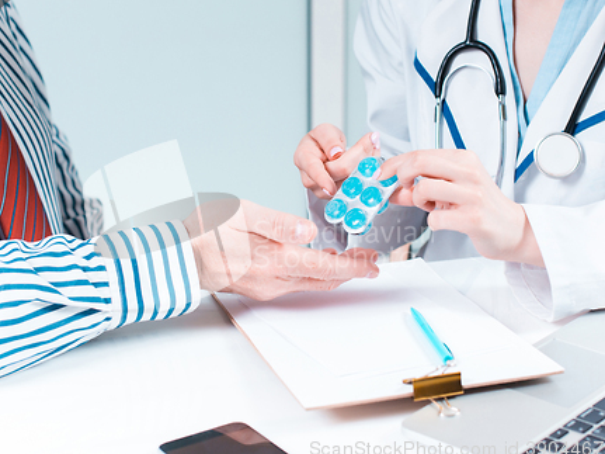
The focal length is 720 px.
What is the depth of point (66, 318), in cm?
69.0
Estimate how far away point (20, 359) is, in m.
0.666
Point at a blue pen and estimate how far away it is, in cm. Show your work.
Location: (433, 336)
Opposite edges: (411, 308), (449, 360)
Size in pixels = √((449 - 411)² + (360 - 308)²) = 64 px
True size ≈ 5.6 cm
Distance from the camera = focal length · true size / size in pixels = 720 · 5.6 / 64 = 63.0 cm
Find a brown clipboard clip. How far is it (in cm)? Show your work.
Location: (438, 388)
Opposite edges: (403, 380), (462, 394)
Size in pixels = √((462 - 403)² + (394 - 380)²) = 61 px
True size ≈ 4.9 cm
Distance from the camera = focal length · true size / size in pixels = 720 · 4.9 / 61 = 57.8 cm
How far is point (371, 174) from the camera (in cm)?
76.8
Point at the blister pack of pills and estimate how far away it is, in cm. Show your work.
Location: (361, 197)
Opposite edges: (343, 225), (382, 159)
Size in pixels = √((382 - 343)² + (225 - 159)²) = 77 px
True size ≈ 8.1 cm
Distance from the camera = focal length · true size / size in pixels = 720 · 8.1 / 77 = 75.7 cm
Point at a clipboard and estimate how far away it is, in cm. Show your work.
Location: (369, 353)
Opposite edges: (235, 325), (560, 367)
Size in pixels = √((560 - 235)² + (367 - 325)²) = 328 px
True size ≈ 30.5 cm
Distance from the camera = focal length · true size / size in pixels = 720 · 30.5 / 328 = 67.0 cm
